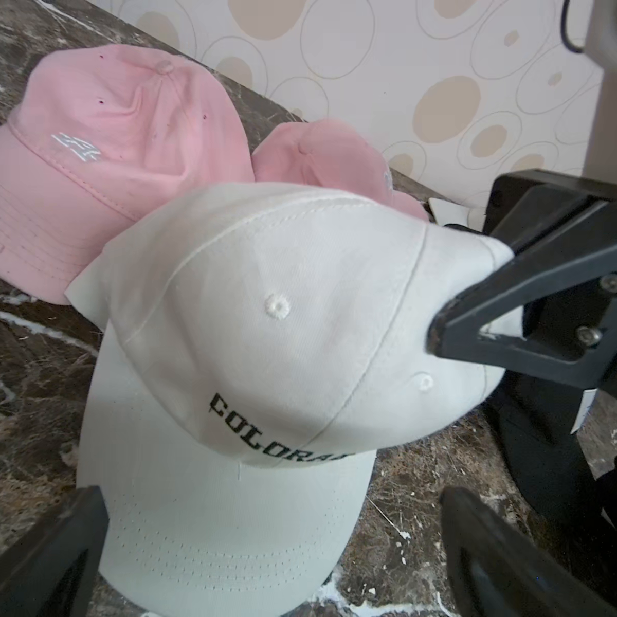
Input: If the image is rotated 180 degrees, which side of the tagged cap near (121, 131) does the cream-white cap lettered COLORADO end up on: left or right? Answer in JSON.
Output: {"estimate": "left"}
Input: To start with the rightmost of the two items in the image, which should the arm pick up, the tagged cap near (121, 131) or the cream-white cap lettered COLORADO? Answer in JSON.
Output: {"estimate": "the cream-white cap lettered COLORADO"}
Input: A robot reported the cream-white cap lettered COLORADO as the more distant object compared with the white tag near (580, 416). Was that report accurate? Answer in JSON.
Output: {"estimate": "no"}
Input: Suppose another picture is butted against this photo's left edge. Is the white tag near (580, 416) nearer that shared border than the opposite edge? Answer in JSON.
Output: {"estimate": "no"}
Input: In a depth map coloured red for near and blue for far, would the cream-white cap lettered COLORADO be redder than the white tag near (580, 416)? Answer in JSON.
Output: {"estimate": "yes"}
